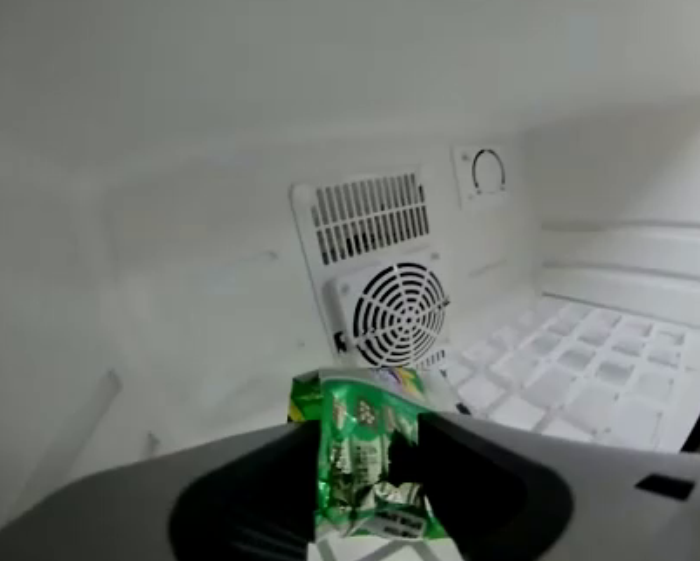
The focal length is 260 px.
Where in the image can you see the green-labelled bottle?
(359, 448)

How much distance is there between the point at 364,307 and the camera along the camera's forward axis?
0.169 metres

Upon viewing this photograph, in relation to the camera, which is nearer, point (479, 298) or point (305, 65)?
point (305, 65)

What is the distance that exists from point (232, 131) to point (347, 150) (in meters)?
0.066

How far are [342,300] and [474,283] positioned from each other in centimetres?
12.4

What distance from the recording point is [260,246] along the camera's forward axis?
5.54 inches

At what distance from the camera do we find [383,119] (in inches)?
5.40

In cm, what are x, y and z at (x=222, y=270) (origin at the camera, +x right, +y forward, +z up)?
(-6.9, 13.4, 0.5)

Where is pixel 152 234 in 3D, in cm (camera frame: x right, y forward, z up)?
(-9.8, 11.4, 2.3)

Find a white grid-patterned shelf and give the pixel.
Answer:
(589, 363)

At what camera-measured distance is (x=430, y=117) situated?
0.479 feet

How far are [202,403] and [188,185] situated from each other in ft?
0.395

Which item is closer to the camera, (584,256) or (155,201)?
(155,201)

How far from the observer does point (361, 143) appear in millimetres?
146

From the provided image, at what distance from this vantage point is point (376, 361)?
17.4 centimetres

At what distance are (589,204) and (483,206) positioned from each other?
0.098 metres

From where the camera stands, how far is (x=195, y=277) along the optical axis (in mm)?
129

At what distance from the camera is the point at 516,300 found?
23.8 centimetres

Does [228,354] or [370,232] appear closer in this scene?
[228,354]

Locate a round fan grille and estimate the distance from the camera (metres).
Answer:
[399,310], 0.178 metres
